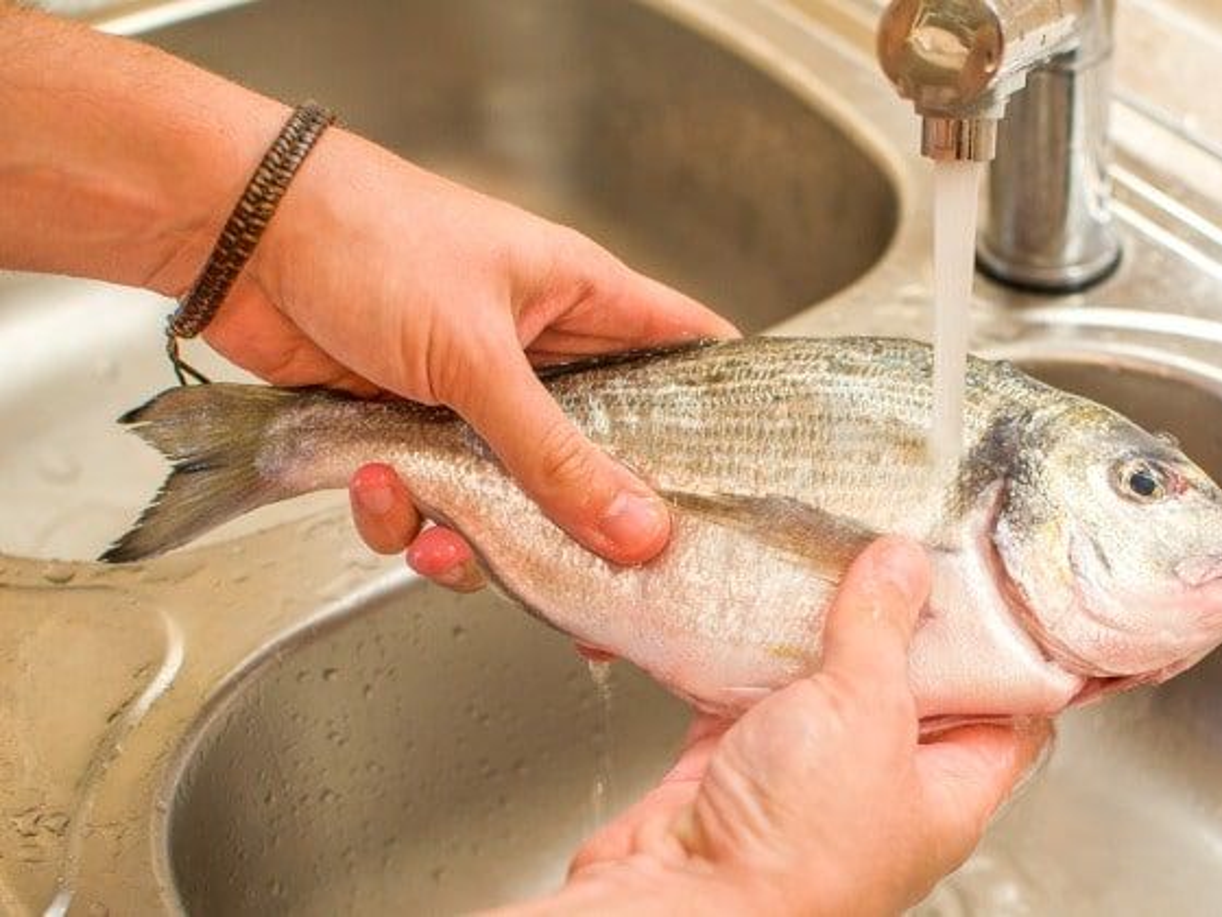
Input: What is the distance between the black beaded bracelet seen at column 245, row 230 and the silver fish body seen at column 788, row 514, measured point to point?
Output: My estimate is 16.6 centimetres.
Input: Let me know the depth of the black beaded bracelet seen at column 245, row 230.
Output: Its depth is about 71.0 centimetres.
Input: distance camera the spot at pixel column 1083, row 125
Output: I'd say 82.7 centimetres.
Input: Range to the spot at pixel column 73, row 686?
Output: Maybe 73.2 centimetres.
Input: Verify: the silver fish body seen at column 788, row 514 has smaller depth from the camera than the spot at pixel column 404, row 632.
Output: Yes.
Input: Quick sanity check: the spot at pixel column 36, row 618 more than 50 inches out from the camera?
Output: No.
